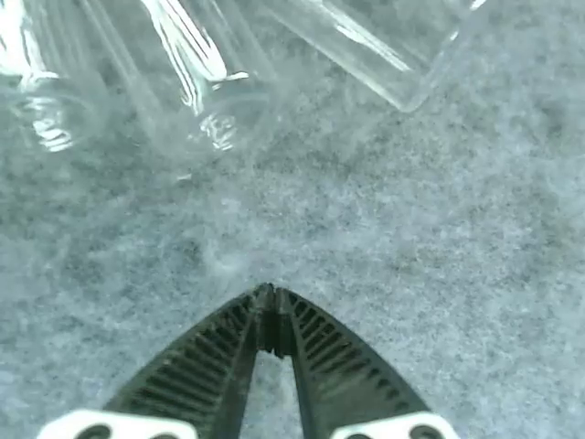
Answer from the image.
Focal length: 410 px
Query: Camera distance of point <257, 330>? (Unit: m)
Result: About 0.113 metres.
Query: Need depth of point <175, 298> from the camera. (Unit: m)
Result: About 0.135 metres.
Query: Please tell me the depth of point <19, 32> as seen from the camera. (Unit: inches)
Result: About 5.8 inches.
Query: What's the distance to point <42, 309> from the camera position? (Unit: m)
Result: About 0.133 metres.
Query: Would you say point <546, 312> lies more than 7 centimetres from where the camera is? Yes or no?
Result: Yes.
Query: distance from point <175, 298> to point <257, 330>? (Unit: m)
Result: About 0.037 metres.
